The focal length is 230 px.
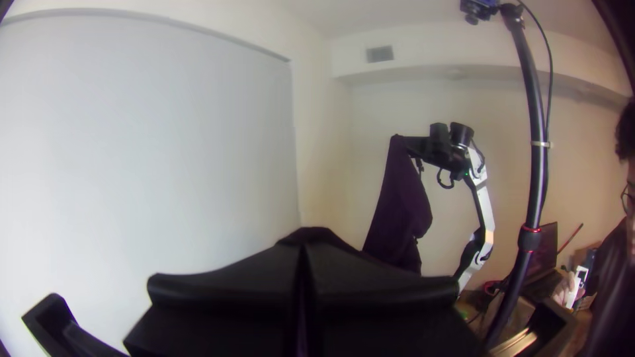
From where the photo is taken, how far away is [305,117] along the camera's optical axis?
57.29 inches

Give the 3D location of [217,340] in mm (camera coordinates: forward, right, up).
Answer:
(33, -16, -29)

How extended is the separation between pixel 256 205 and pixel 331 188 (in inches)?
30.86

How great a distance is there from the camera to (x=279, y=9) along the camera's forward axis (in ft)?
3.957

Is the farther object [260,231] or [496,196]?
[496,196]

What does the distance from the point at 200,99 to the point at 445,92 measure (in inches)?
72.40

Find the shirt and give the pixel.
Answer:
(399, 205)

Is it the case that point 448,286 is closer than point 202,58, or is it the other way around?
point 448,286

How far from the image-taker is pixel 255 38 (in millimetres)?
1063

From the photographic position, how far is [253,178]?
1104 mm

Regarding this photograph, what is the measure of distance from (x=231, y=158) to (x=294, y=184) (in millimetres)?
476

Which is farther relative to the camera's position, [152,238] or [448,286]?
[152,238]

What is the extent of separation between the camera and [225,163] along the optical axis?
3.162 feet

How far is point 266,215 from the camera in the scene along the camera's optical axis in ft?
3.863

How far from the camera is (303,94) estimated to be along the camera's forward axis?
1435 mm

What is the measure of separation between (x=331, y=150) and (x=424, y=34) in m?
1.216

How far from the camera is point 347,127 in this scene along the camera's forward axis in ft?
6.515

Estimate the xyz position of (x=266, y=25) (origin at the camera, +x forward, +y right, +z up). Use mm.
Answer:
(1119, -211, 945)
